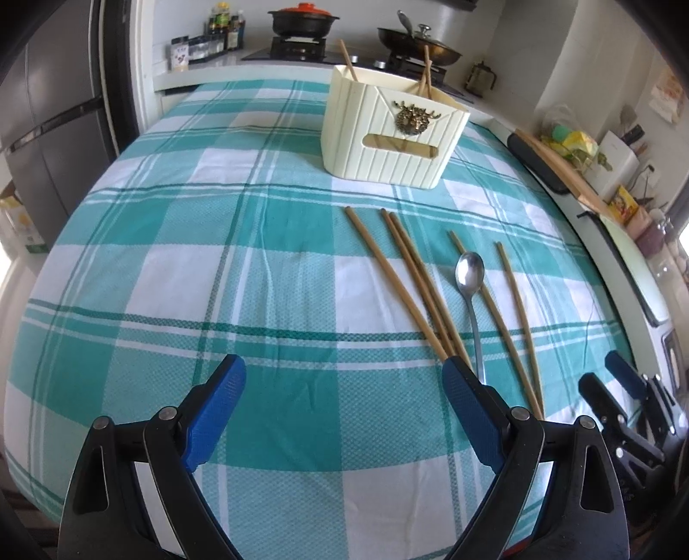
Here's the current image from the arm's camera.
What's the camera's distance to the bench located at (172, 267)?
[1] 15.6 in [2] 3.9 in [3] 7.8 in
3
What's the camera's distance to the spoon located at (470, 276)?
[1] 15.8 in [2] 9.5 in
2
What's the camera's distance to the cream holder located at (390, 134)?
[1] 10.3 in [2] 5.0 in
1
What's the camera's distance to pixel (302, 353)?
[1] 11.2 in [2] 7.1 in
2
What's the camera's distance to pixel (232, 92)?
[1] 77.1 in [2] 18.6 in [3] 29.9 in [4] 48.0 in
2
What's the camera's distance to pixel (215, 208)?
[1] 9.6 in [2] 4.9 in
1
